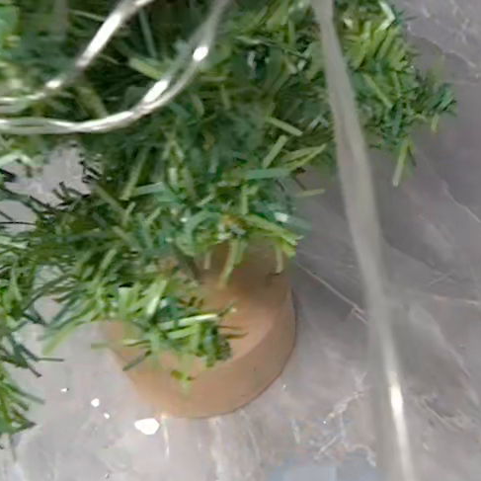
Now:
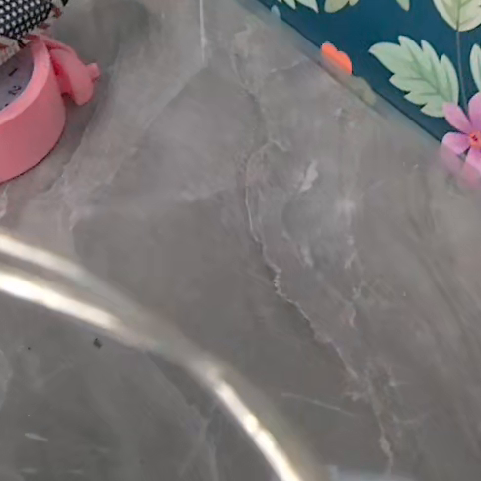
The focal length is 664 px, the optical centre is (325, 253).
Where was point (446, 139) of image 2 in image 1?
out of view
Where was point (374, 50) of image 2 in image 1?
out of view
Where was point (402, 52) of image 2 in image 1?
out of view
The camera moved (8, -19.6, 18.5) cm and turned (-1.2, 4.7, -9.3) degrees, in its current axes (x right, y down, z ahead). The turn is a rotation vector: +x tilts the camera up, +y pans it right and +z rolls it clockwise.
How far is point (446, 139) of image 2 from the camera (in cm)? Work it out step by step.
Same point in image 1: out of view, so can't triangulate
Depth by eye ≈ 47.8 cm
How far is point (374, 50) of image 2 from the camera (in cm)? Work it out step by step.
Same point in image 1: out of view, so can't triangulate
Depth by eye ≈ 48.6 cm
